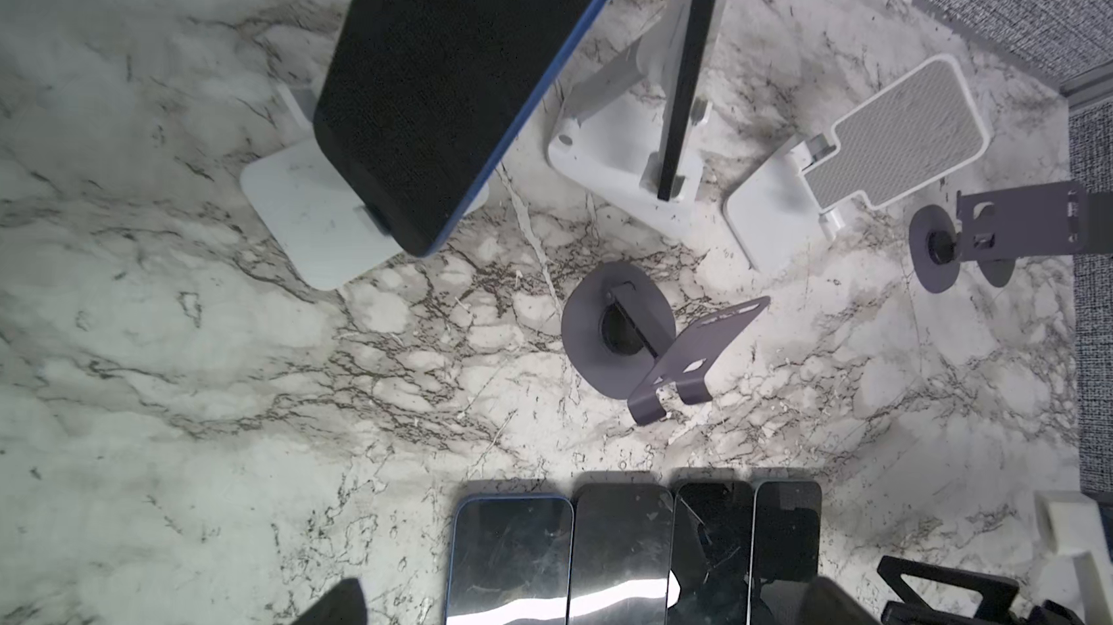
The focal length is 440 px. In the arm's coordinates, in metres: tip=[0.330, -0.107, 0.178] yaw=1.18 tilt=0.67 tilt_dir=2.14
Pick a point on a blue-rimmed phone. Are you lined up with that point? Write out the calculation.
Blue-rimmed phone: pixel (451, 85)
Going straight down, the gripper lands at: (451, 468)
Offset right in the picture ≈ -0.018 m
Offset up in the picture ≈ 0.142 m
Picture right, in the arm's axes = (cos(yaw), sin(yaw)) = (cos(1.18), sin(1.18)) = (0.381, 0.925)
Picture up, in the arm's axes = (-sin(yaw), cos(yaw)) = (-0.925, 0.381)
Move = offset right * picture right + offset up * picture up = -0.018 * (0.381, 0.925) + 0.142 * (-0.925, 0.381) = (-0.138, 0.037) m
New position = tip + move = (0.330, -0.107) + (-0.138, 0.037) = (0.192, -0.070) m
Length of the move = sqrt((-0.138)^2 + 0.037^2) = 0.143 m
Lined up (within 0.02 m)? 0.143 >= 0.02, so no
